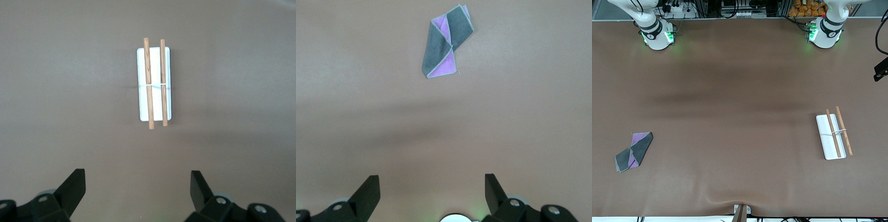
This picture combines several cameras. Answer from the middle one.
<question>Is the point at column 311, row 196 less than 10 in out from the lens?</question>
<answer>no</answer>
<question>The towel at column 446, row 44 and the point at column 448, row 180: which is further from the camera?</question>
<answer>the point at column 448, row 180</answer>
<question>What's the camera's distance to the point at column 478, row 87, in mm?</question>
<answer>598 mm</answer>
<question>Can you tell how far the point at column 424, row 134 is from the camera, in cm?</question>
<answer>63.8 cm</answer>
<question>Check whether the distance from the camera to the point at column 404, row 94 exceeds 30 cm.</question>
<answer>yes</answer>
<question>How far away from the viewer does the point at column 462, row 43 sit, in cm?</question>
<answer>57.1 cm</answer>
